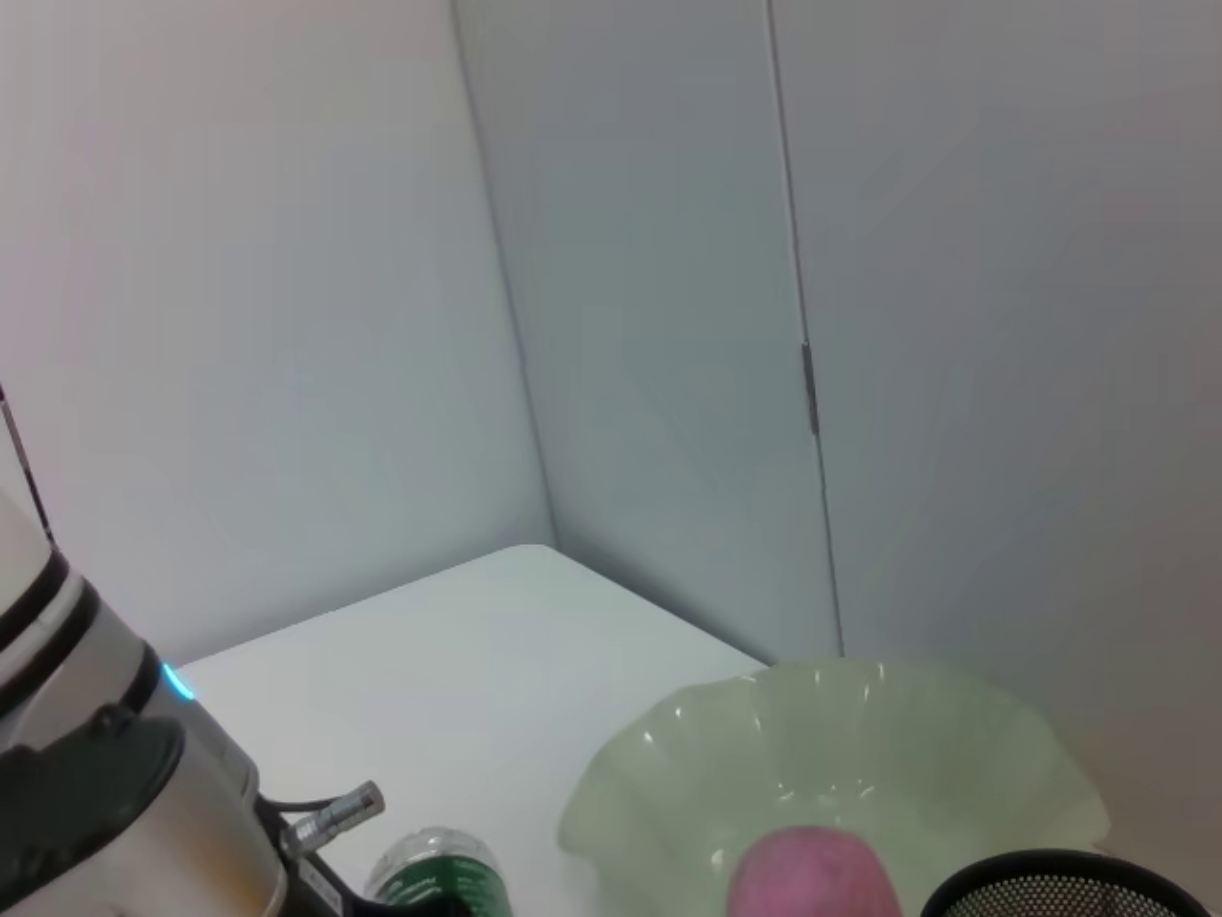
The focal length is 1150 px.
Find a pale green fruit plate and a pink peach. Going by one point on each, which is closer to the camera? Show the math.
Pale green fruit plate: at (841, 765), depth ≈ 56.1 cm
Pink peach: at (816, 879), depth ≈ 42.6 cm
Depths: 42.6 < 56.1
Closer: pink peach
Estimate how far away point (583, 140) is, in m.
0.72
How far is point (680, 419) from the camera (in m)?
0.71
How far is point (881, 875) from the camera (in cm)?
44.1
